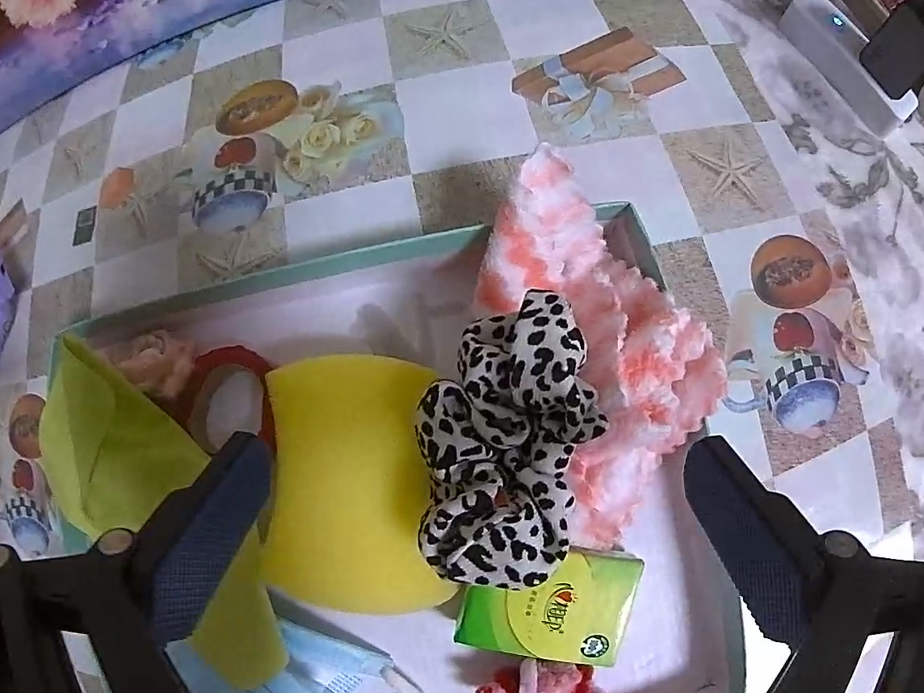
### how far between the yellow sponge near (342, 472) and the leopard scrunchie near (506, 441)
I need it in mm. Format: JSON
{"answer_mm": 62}

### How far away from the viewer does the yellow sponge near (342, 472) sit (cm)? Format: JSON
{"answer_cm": 16.5}

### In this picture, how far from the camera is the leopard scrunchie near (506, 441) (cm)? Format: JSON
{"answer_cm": 14.8}

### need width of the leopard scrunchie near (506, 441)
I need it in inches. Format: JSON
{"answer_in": 2.0}

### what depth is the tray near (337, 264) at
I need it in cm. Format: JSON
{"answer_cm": 19.8}

